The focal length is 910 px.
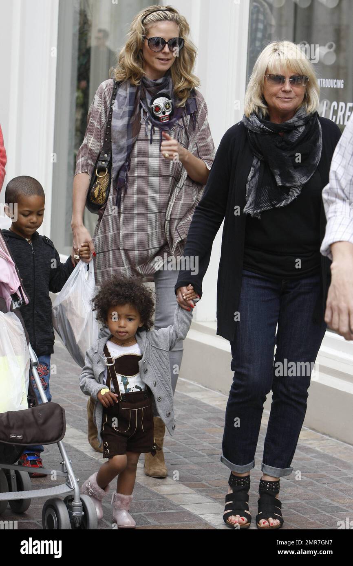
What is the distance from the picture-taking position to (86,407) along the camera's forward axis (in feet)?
21.0

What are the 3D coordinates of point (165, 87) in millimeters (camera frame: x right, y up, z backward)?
(-58, 1059, -4906)

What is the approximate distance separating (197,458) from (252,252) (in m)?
1.72

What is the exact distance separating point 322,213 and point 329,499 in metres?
1.65

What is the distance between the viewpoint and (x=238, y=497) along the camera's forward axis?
14.1ft

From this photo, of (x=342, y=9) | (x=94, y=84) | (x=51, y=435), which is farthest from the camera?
(x=94, y=84)

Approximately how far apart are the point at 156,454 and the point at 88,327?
0.83 m

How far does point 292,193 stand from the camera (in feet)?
13.1

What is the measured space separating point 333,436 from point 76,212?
2.29m

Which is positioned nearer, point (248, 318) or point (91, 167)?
point (248, 318)

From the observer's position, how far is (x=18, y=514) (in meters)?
4.29

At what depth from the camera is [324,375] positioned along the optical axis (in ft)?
19.7

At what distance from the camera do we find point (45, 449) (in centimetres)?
543

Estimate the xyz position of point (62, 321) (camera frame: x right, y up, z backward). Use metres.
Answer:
(-0.61, -0.21, -4.87)

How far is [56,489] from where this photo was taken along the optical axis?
3.85 m

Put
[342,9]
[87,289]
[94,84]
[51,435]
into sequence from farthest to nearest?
[94,84]
[342,9]
[87,289]
[51,435]

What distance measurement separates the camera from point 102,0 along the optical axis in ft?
30.2

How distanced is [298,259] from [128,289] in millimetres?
796

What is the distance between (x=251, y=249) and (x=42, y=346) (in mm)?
1379

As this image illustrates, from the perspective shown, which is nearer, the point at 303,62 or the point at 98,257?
the point at 303,62

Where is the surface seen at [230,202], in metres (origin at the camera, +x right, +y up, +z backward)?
(0.25, 0.37, -4.17)

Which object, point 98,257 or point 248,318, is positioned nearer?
point 248,318

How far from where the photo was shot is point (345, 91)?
6316mm
